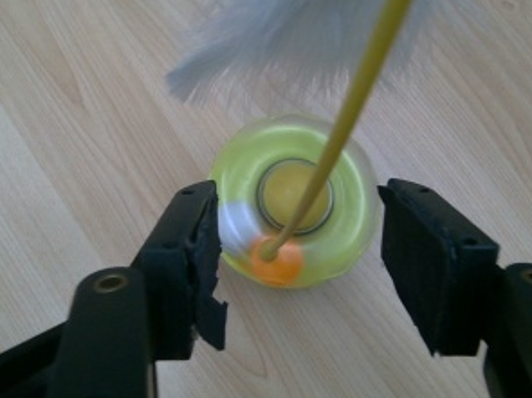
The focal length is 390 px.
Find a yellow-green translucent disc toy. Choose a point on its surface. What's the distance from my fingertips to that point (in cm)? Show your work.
Where the fingertips would meet: pixel (300, 204), depth ≈ 11.2 cm
Yellow-green translucent disc toy: pixel (264, 166), depth ≈ 18.6 cm
Forward = object depth - fingertip depth = 18.6 - 11.2 = 7.4 cm
Right of the fingertips ≈ -1.2 cm
Down from the fingertips ≈ -1.4 cm
Distance = √(forward² + right² + down²) = √(7.4² + (-1.2)² + (-1.4)²) = 7.6 cm
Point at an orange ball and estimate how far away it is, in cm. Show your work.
Pixel: (276, 272)
Opposite edges: (248, 257), (301, 267)
Size in pixels = √((301 - 248)² + (267 - 257)²) = 54 px
Real size ≈ 2.5 cm
Depth = focal length × real size / size in pixels = 390 × 2.5 / 54 = 18.1 cm
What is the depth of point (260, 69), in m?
0.258
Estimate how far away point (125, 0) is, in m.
0.256
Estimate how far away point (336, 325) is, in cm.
22.9
